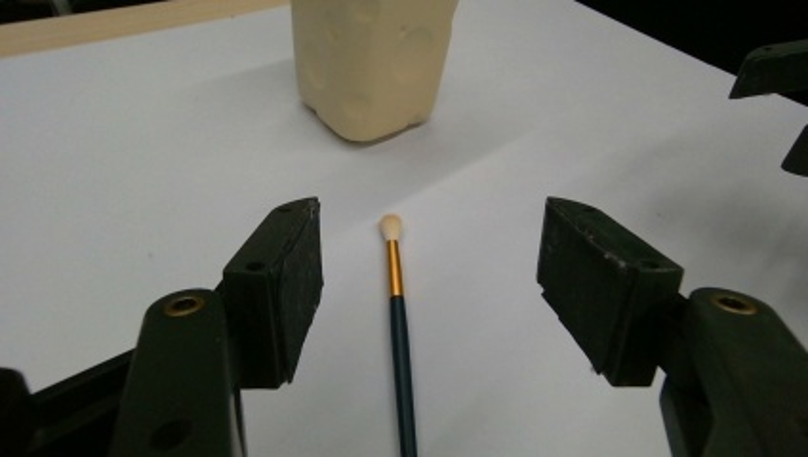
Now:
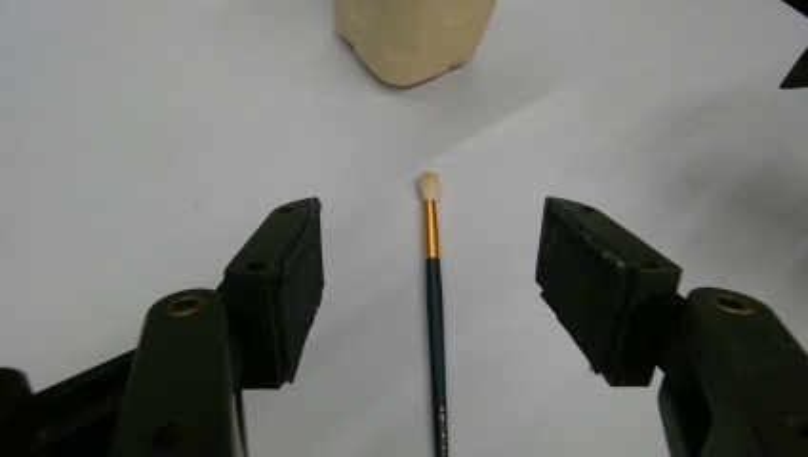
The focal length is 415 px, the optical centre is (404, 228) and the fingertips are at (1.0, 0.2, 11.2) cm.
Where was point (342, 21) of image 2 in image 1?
[304, 90]
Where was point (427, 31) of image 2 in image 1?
[380, 85]
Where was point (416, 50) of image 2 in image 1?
[371, 104]
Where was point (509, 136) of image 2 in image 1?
[471, 181]
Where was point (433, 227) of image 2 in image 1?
[396, 266]
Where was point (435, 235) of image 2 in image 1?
[398, 273]
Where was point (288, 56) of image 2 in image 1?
[254, 123]
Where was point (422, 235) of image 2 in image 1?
[385, 274]
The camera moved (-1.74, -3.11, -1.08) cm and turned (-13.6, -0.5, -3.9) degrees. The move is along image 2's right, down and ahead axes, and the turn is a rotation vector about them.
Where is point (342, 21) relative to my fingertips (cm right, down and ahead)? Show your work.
Match in image 1: (304, 90)
Lens distortion: small
With the camera's turn undone = (304, 90) rotated by (13.6, 0.5, 3.9) degrees = (310, -38)
Disparity in y = -38 − 21 = -59 px
Pixels from centre = -38 − 228 = -266 px
Depth = (focal length × move down − pixels from centre × move ahead) / disparity = (415 × (-3.11) − (-266) × (-1.08)) / (-59) = (-1290.65 − 287.28) / (-59) = -1577.93 / (-59) = 26.7 cm
Right of the camera = (x − centre x) × depth / focal length = (342 − 404) × 26.7 / 415 = -4.0 cm
Down from the camera = (y − centre y) × depth / focal length = (21 − 228) × 26.7 / 415 = -13.3 cm
Offset = (right, down, depth) − fingertips = (-4.0, -13.3, 26.7) − (1.0, 0.2, 11.2) = (-5.0, -13.5, 15.5) cm
Between the fingers? no
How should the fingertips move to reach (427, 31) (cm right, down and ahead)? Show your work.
Match in image 1: (380, 85)
Lens distortion: small
With the camera's turn undone = (380, 85) rotated by (13.6, 0.5, 3.9) degrees = (396, -39)
Disparity in y = -39 − 31 = -70 px
Pixels from centre = -39 − 228 = -267 px
Depth = (focal length × move down − pixels from centre × move ahead) / disparity = (415 × (-3.11) − (-267) × (-1.08)) / (-70) = (-1290.65 − 288.36) / (-70) = -1579.01 / (-70) = 22.6 cm
Right of the camera = (x − centre x) × depth / focal length = (427 − 404) × 22.6 / 415 = 1.3 cm
Down from the camera = (y − centre y) × depth / focal length = (31 − 228) × 22.6 / 415 = -10.7 cm
Offset = (right, down, depth) − fingertips = (1.3, -10.7, 22.6) − (1.0, 0.2, 11.2) = (0.3, -10.9, 11.4) cm
Between the fingers? no
